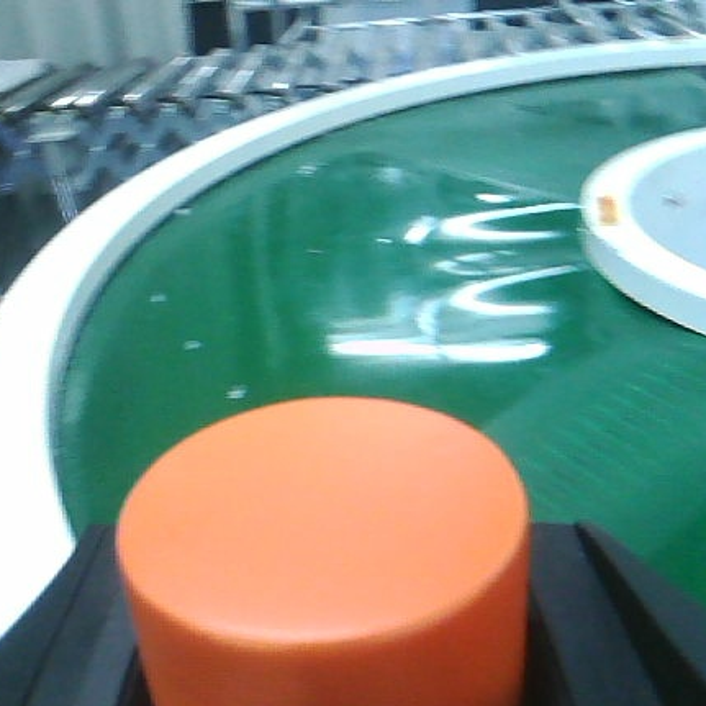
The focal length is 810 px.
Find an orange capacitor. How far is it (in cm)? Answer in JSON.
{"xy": [321, 549], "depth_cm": 8.6}
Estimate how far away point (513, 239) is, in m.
0.854
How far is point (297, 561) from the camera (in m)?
0.085
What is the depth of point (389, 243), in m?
0.878
